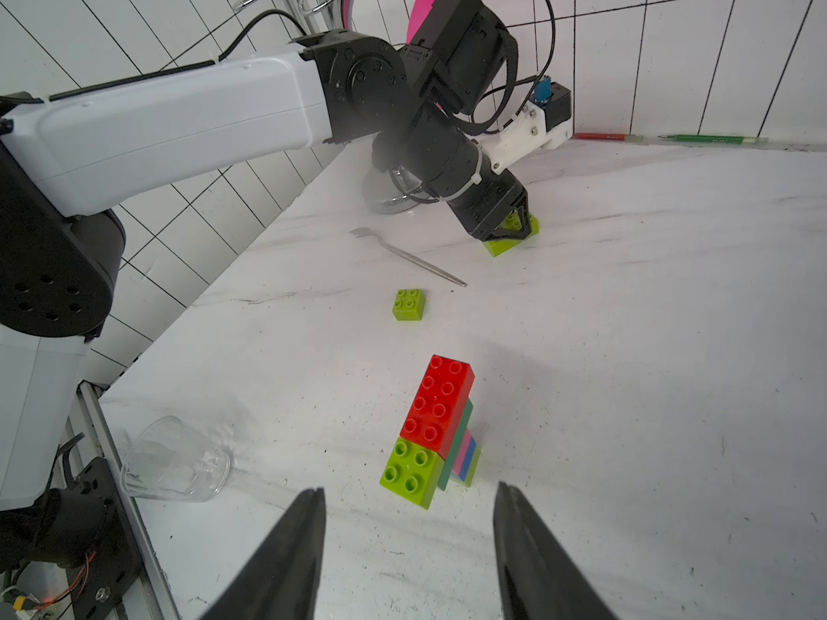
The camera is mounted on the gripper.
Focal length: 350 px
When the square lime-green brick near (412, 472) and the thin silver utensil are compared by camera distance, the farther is the thin silver utensil.
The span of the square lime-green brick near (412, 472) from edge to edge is 3.5 centimeters.
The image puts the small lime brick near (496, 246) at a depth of 43.2 centimeters.
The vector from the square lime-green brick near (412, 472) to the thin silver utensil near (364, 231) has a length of 40.7 centimeters.
